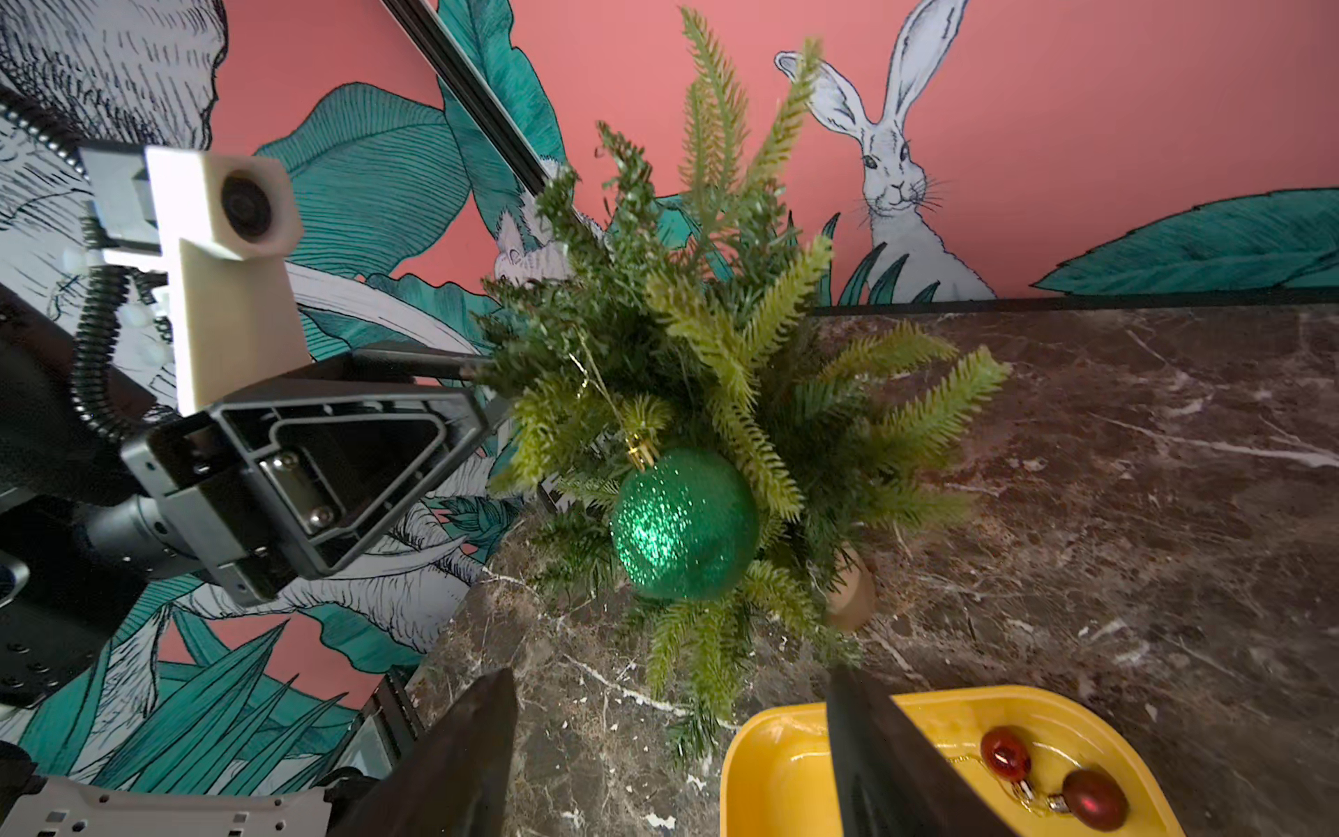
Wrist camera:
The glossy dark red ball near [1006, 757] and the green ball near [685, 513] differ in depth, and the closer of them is the green ball.
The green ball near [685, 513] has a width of 5.3cm.
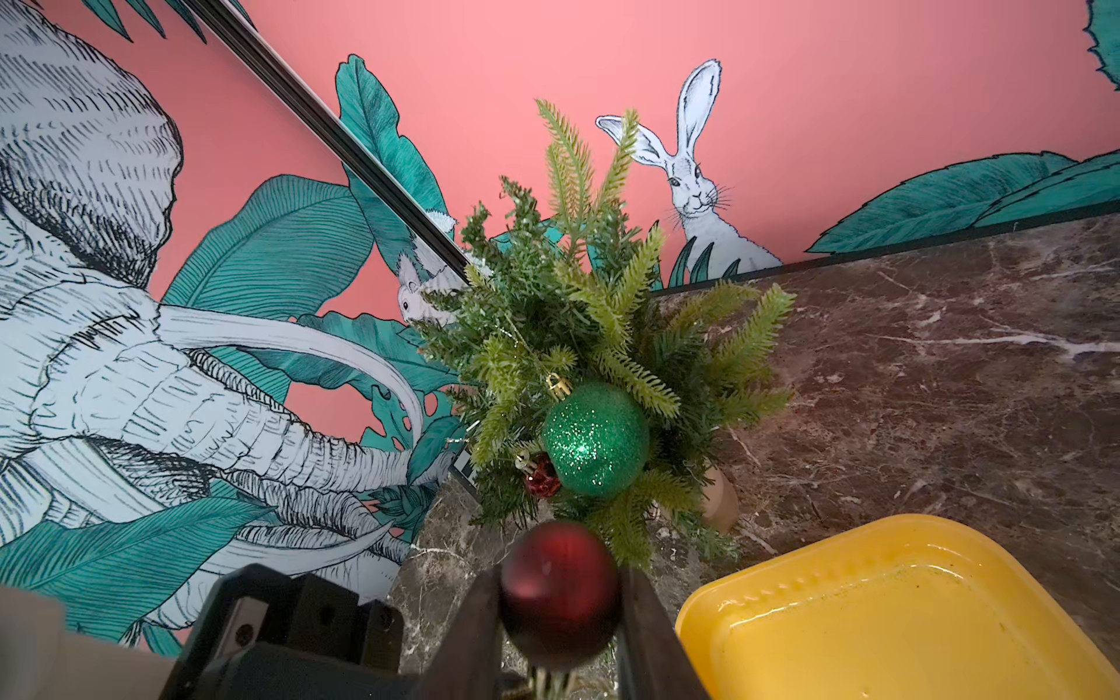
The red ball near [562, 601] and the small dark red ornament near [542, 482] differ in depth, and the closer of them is the red ball.
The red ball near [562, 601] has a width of 2.5cm.
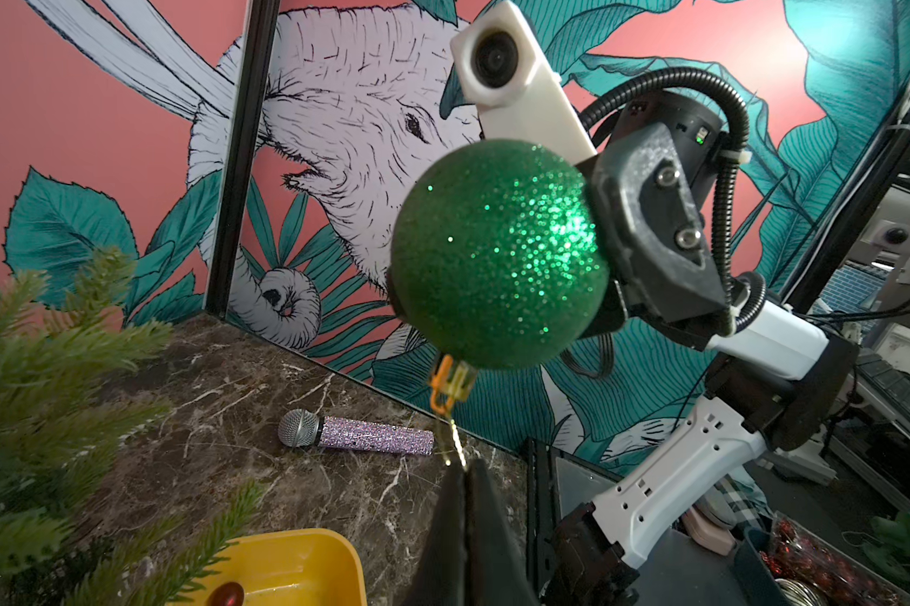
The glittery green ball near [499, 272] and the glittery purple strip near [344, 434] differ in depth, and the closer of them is the glittery green ball.
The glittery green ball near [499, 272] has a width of 4.9cm.
